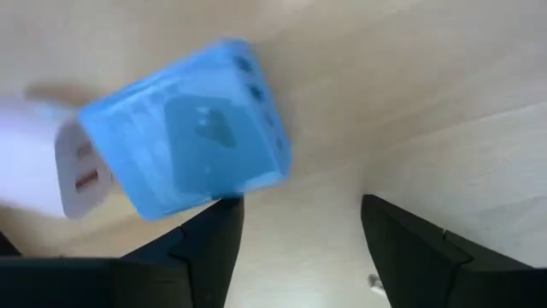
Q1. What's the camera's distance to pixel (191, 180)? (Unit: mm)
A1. around 92 mm

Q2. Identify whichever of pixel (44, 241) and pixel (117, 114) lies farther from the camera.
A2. pixel (44, 241)

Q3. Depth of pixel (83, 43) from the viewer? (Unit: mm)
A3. around 107 mm

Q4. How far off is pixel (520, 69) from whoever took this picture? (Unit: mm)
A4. around 88 mm

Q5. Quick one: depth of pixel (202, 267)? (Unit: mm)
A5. around 65 mm

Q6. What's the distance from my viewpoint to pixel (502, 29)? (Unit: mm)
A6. around 85 mm

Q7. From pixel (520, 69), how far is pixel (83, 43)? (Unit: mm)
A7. around 156 mm

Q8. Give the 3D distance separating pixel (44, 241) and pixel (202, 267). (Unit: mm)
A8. around 142 mm

